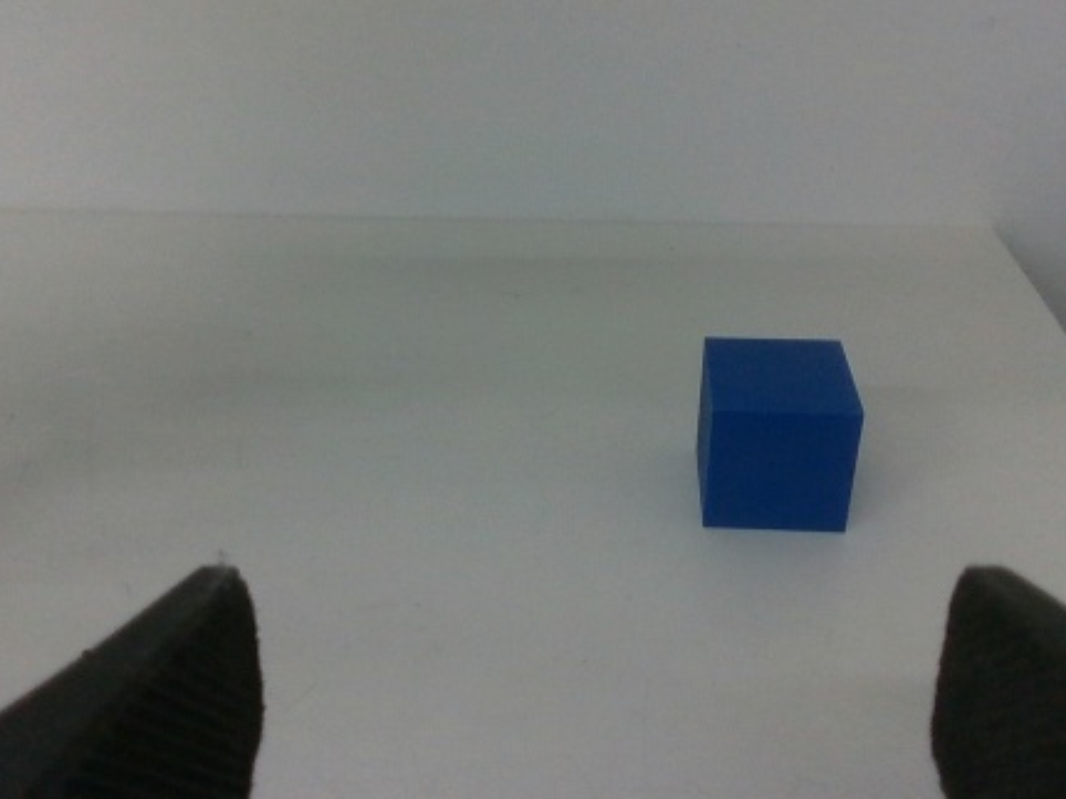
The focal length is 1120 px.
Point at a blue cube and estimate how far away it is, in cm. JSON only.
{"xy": [777, 394], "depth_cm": 37.1}
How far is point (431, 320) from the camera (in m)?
0.535
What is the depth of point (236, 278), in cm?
56.8
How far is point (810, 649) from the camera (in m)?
0.350
